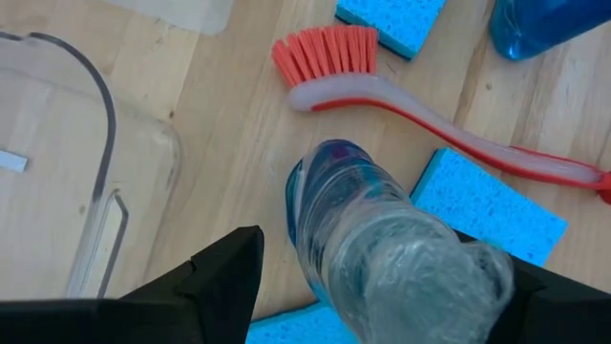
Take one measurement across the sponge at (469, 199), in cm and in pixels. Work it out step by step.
Physical size ≈ 10.3 cm
Edges: (423, 172), (552, 247)
Size in pixels = √((552 - 423)² + (247 - 172)²) = 149 px
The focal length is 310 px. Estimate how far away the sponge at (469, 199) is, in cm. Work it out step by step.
Distance from the camera = focal length × physical size / size in pixels = 310 × 10.3 / 149 = 21.4 cm
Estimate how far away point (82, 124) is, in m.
0.202
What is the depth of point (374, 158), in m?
0.218
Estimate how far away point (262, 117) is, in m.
0.211
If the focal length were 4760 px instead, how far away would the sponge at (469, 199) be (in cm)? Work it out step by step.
Distance from the camera = focal length × physical size / size in pixels = 4760 × 10.3 / 149 = 329.0 cm
